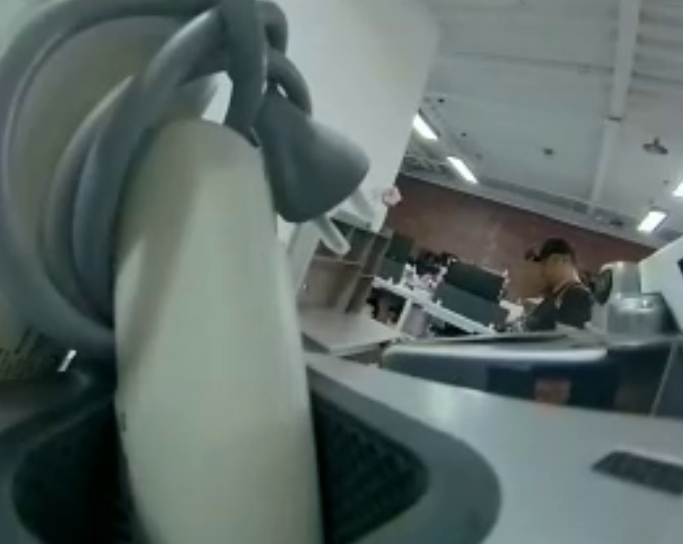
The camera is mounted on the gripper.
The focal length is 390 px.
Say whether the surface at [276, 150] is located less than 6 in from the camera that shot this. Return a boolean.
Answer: True
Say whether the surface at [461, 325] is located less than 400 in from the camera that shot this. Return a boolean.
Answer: True
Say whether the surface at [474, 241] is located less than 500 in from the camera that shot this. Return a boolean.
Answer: True
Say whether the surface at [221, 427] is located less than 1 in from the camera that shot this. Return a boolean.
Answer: False
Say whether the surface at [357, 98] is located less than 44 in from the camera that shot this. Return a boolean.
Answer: False
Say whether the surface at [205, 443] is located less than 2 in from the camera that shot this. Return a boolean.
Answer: False
